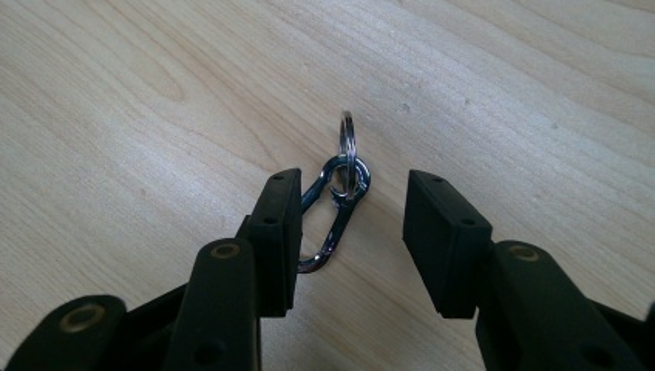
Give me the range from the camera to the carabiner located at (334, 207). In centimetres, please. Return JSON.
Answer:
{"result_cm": 12.8}
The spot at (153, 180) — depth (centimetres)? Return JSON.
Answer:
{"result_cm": 13.3}
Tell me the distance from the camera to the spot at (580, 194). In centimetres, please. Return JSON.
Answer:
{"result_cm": 12.2}
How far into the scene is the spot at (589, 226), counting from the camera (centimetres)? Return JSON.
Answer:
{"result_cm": 12.1}
